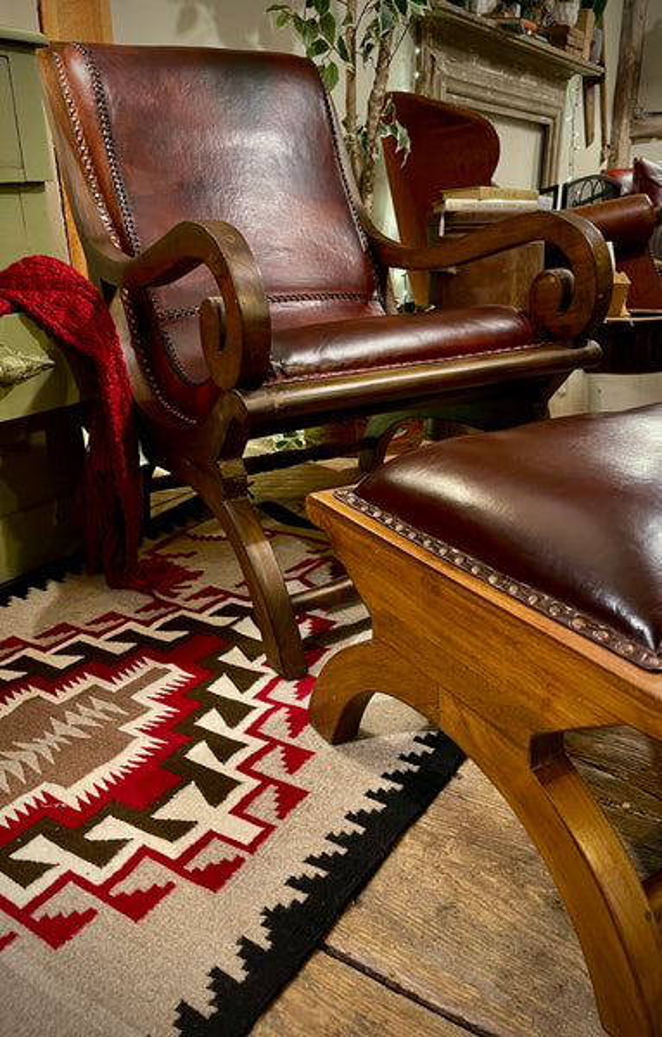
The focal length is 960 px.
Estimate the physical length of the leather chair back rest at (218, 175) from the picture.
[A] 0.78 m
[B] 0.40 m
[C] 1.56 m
[A] 0.78 m
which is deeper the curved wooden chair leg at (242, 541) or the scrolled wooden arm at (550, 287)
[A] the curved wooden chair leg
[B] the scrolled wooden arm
[B] the scrolled wooden arm
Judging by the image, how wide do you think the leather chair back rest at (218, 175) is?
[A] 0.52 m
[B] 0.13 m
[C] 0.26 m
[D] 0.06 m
[A] 0.52 m
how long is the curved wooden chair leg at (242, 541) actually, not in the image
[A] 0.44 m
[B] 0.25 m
[A] 0.44 m
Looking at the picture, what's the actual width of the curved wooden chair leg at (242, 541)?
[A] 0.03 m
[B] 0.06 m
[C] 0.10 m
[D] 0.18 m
[B] 0.06 m
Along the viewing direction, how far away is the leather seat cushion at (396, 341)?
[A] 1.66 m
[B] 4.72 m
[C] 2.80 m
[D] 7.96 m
[A] 1.66 m
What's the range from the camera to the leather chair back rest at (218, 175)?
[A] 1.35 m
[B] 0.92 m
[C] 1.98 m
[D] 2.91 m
[C] 1.98 m
